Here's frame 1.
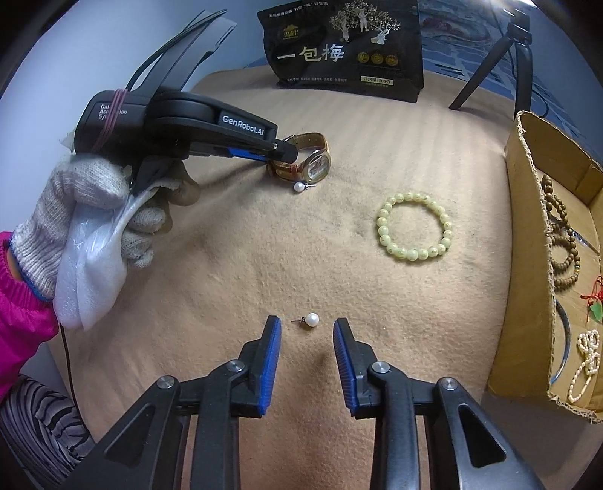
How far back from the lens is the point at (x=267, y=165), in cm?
20.5
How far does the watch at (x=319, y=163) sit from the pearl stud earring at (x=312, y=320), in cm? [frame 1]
13.1
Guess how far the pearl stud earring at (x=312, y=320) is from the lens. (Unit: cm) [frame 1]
14.2
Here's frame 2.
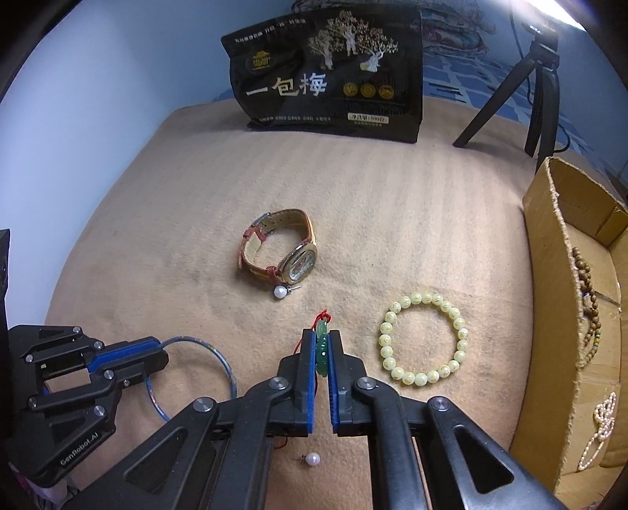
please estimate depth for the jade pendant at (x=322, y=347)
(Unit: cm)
11.5
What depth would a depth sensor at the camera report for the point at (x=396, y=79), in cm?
17.8
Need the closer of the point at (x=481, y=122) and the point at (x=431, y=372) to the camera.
point at (x=431, y=372)
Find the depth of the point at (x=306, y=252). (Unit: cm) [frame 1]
16.9
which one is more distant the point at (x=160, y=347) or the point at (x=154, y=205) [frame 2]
point at (x=154, y=205)
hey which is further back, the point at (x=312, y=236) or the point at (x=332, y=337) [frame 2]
point at (x=312, y=236)
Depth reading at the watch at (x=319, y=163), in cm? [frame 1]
18.9
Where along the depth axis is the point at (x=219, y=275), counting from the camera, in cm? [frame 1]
17.7
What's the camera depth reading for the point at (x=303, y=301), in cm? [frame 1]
15.3
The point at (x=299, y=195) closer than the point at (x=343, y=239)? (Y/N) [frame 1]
N.
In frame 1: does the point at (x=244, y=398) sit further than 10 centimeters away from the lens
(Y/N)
N.
